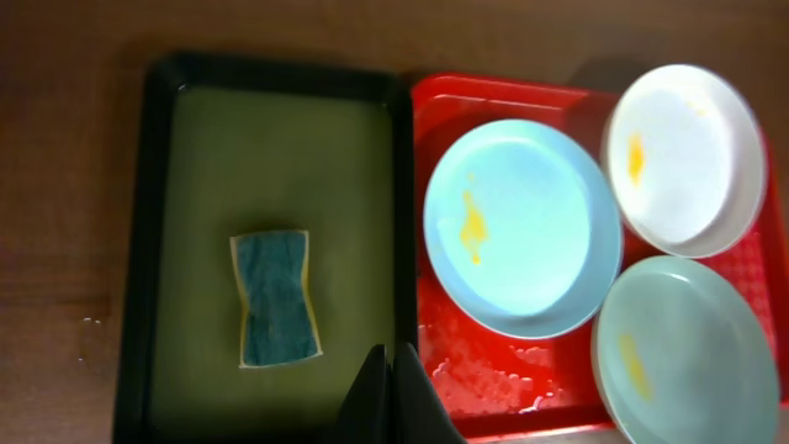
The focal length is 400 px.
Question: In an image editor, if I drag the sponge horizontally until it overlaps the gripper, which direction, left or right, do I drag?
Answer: right

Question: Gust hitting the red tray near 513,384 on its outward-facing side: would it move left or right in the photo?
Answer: left

